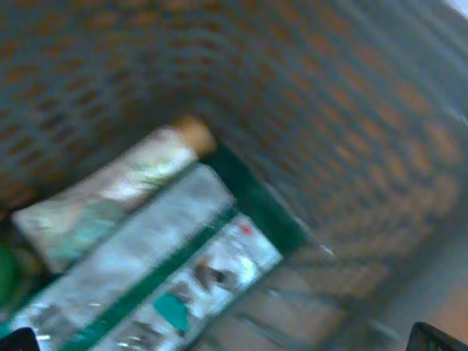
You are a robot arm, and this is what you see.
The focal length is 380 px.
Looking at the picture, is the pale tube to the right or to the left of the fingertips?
left

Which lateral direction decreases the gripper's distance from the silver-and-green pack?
left

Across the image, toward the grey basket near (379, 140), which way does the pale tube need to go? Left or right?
right

